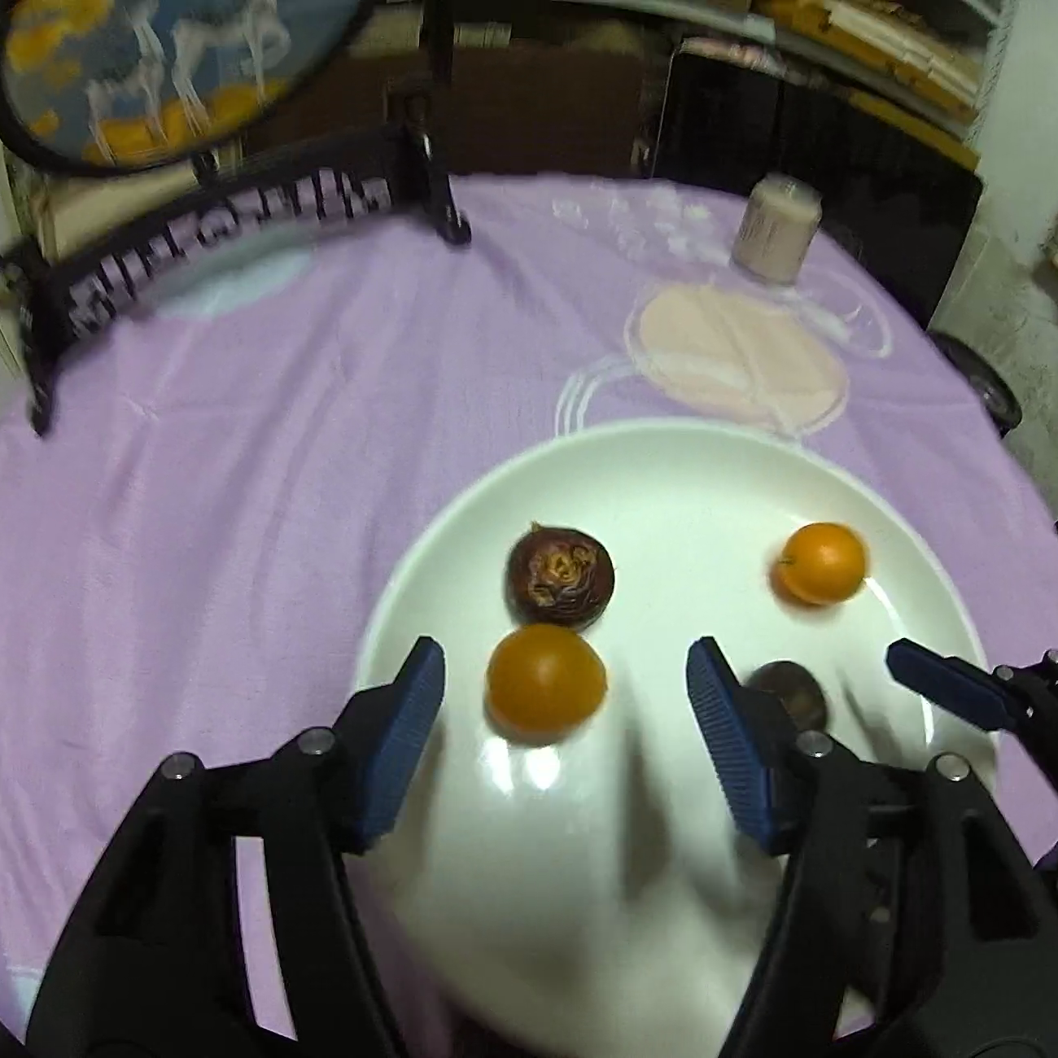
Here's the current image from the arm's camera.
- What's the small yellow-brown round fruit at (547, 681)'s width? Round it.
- Looks like 4 cm.
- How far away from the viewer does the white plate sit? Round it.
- It's roughly 13 cm from the lens.
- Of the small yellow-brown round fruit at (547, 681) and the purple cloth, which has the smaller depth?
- It looks like the small yellow-brown round fruit is nearer.
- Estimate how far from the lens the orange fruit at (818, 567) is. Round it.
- 18 cm or so.
